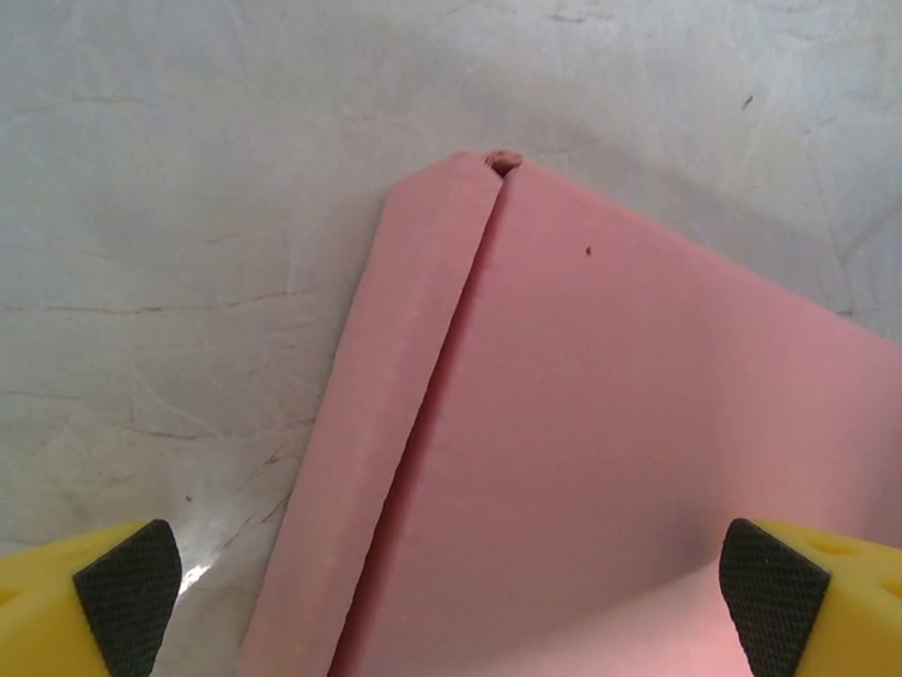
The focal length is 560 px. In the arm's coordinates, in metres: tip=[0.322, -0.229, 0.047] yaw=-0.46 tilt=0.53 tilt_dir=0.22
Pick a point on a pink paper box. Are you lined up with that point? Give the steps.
Pink paper box: pixel (568, 391)
Where the gripper would land: (447, 549)
Error right in the picture ≈ 0.015 m
Error up in the picture ≈ 0.029 m
Picture right, in the arm's axes = (cos(yaw), sin(yaw)) = (cos(-0.46), sin(-0.46)) = (0.896, -0.444)
Picture up, in the arm's axes = (-sin(yaw), cos(yaw)) = (0.444, 0.896)
Move = error right × picture right + error up × picture up = 0.015 × (0.896, -0.444) + 0.029 × (0.444, 0.896) = (0.026, 0.019) m
Target = tip + move = (0.322, -0.229) + (0.026, 0.019) = (0.348, -0.210) m
Distance to move = √(0.026² + 0.019²) = 0.032 m
Lined up (within 0.02 m)? 0.032 ≥ 0.02, so no
